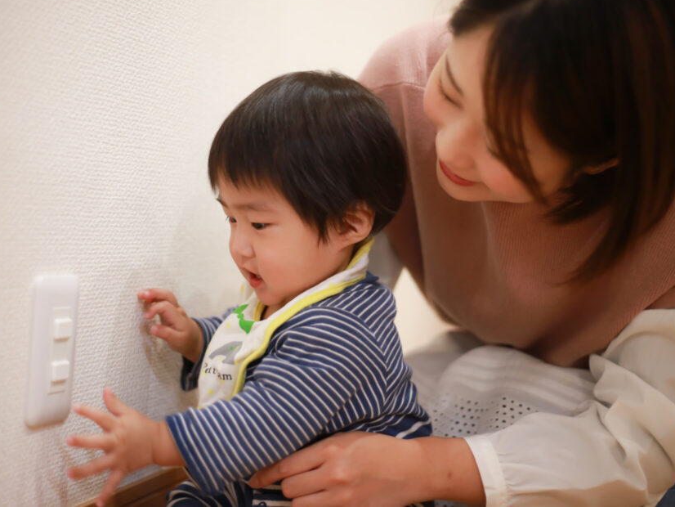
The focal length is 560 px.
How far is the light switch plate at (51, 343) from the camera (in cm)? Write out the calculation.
Opposite edges: (56, 274), (47, 426)
Actual span ≈ 15.8 cm
Apparent span = √((56 - 47)² + (426 - 274)²) = 152 px
Distance = focal length · actual span / apparent span = 560 · 15.8 / 152 = 58.2 cm
